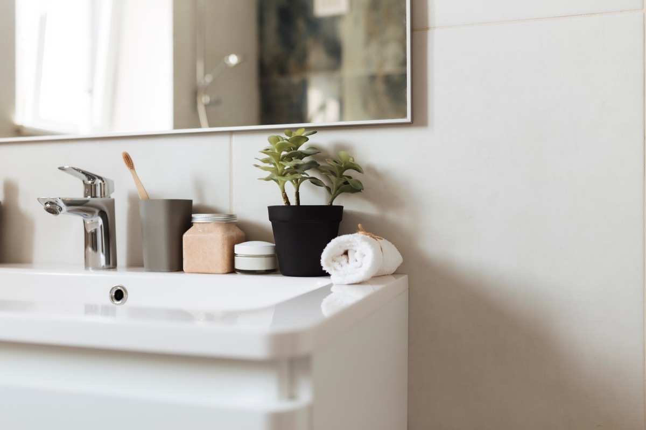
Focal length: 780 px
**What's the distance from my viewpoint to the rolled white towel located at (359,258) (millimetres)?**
984

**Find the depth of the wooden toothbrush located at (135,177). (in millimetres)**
1171

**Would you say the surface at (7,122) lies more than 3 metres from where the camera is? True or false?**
False.

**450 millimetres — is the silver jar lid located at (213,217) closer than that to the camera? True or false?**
False.

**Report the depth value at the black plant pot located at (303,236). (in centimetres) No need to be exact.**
106

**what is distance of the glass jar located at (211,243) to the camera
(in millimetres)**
1114

